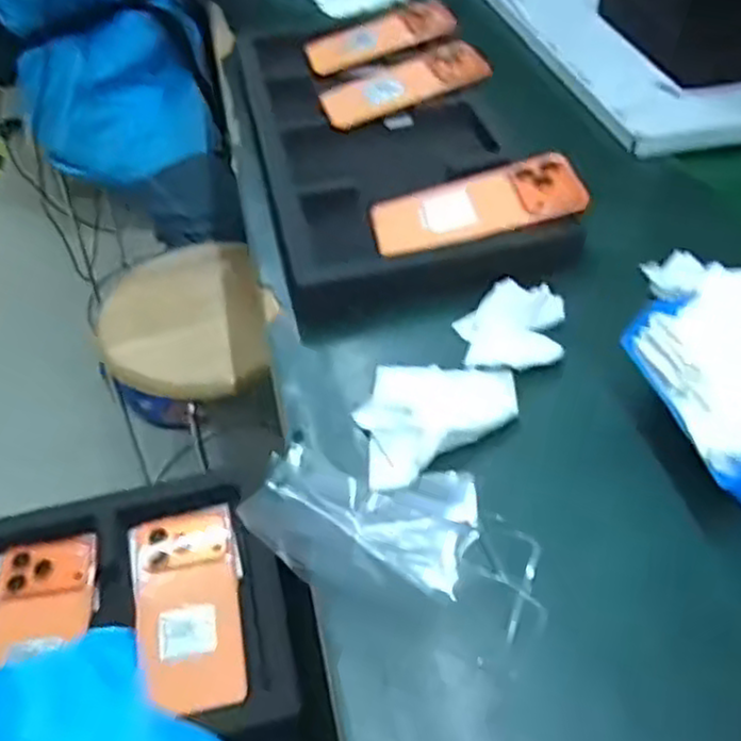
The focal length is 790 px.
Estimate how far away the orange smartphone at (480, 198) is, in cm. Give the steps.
Edges: (372, 232), (580, 179)
Real size across the view ≈ 17.2 cm
Size in pixels = √((580 − 372)² + (232 − 179)²) = 215 px
Depth = focal length × real size / size in pixels = 790 × 17.2 / 215 = 63.2 cm
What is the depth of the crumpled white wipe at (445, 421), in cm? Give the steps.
Edges: (352, 412), (519, 411)
Real size across the view ≈ 10.6 cm
Size in pixels = √((519 − 352)² + (412 − 411)²) = 167 px
Depth = focal length × real size / size in pixels = 790 × 10.6 / 167 = 50.1 cm
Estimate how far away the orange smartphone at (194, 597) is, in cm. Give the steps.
Edges: (180, 514), (198, 714)
Real size across the view ≈ 15.4 cm
Size in pixels = √((198 − 180)² + (714 − 514)²) = 201 px
Depth = focal length × real size / size in pixels = 790 × 15.4 / 201 = 60.5 cm
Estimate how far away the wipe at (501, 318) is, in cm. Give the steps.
Edges: (454, 321), (563, 321)
Real size across the view ≈ 7.7 cm
Size in pixels = 563 − 454 = 109 px
Depth = focal length × real size / size in pixels = 790 × 7.7 / 109 = 55.8 cm
